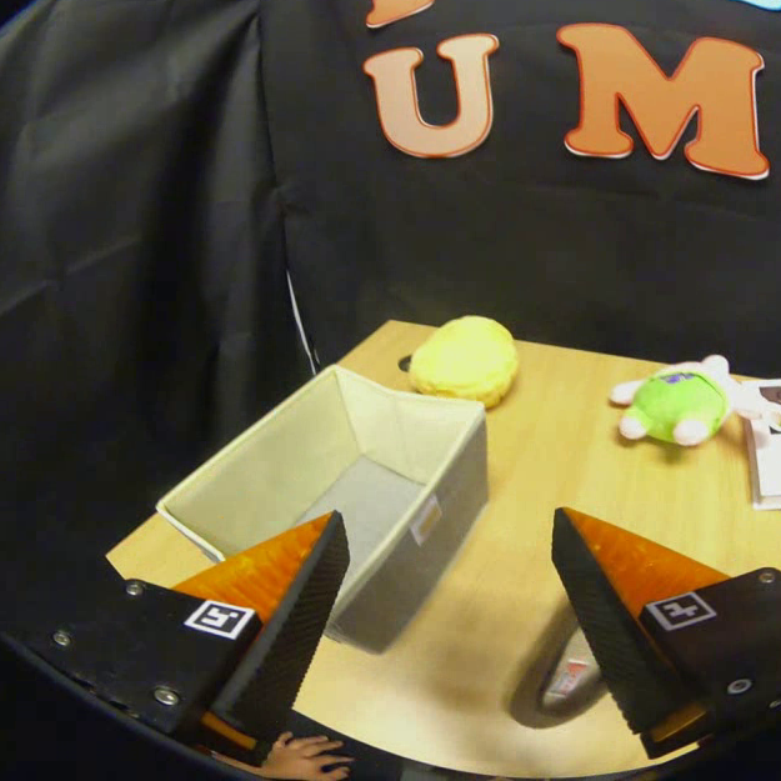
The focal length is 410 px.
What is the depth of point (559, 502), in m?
0.439
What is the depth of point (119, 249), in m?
0.625
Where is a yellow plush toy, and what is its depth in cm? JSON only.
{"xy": [462, 360], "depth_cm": 55.9}
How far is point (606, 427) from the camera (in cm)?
54.9
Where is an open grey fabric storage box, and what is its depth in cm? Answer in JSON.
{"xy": [336, 470], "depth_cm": 46.5}
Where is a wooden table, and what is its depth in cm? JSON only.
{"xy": [536, 492], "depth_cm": 45.6}
